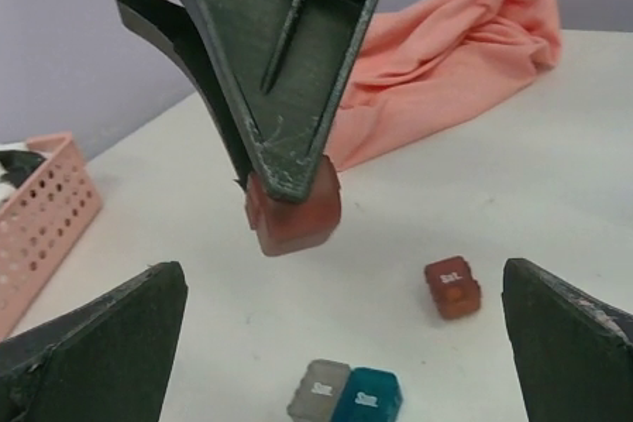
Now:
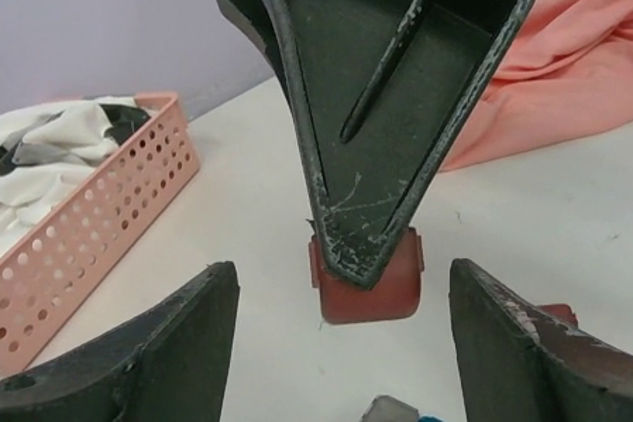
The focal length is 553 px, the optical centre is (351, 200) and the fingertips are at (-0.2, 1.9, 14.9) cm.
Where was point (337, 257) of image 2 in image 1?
[275, 179]
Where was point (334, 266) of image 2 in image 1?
[274, 186]
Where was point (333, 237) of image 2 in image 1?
[269, 165]
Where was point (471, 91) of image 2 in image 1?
[354, 42]
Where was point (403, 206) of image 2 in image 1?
[319, 135]
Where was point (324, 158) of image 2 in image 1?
[252, 107]
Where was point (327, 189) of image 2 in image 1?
[259, 130]
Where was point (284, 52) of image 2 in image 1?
[205, 30]
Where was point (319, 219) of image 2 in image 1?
[256, 154]
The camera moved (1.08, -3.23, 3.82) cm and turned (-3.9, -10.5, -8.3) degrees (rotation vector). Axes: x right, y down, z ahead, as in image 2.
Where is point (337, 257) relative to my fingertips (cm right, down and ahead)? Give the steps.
Same point in image 1: (275, 179)
Lens distortion: small
Corrected for the turn = (275, 179) rotated by (3.9, 10.5, 8.3) degrees = (383, 138)
Shift in y = 138 - 257 = -119 px
Pixels from centre = 138 - 200 = -62 px
Depth = (focal length * move down - pixels from centre * move ahead) / shift = (553 * (-3.23) - (-62) * 3.82) / (-119) = (-1786.19 - (-236.84)) / (-119) = -1549.35 / (-119) = 13.0 cm
Right of the camera = (x - centre x) * depth / focal length = (337 - 351) * 13.0 / 553 = -0.3 cm
Down from the camera = (y - centre y) * depth / focal length = (257 - 200) * 13.0 / 553 = 1.3 cm
Offset = (right, down, depth) - fingertips = (-0.3, 1.3, 13.0) - (-0.2, 1.9, 14.9) = (-0.1, -0.6, -1.9) cm
Is that point where the fingertips would close? no
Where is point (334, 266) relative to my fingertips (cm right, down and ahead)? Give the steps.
Same point in image 1: (274, 186)
Lens distortion: small
Corrected for the turn = (274, 186) rotated by (3.9, 10.5, 8.3) degrees = (381, 145)
Shift in y = 145 - 266 = -121 px
Pixels from centre = 145 - 200 = -55 px
Depth = (focal length * move down - pixels from centre * move ahead) / shift = (553 * (-3.23) - (-55) * 3.82) / (-121) = (-1786.19 - (-210.1)) / (-121) = -1576.09 / (-121) = 13.0 cm
Right of the camera = (x - centre x) * depth / focal length = (334 - 351) * 13.0 / 553 = -0.4 cm
Down from the camera = (y - centre y) * depth / focal length = (266 - 200) * 13.0 / 553 = 1.6 cm
Offset = (right, down, depth) - fingertips = (-0.4, 1.6, 13.0) - (-0.2, 1.9, 14.9) = (-0.2, -0.3, -1.9) cm
Is that point where the fingertips would close? maybe
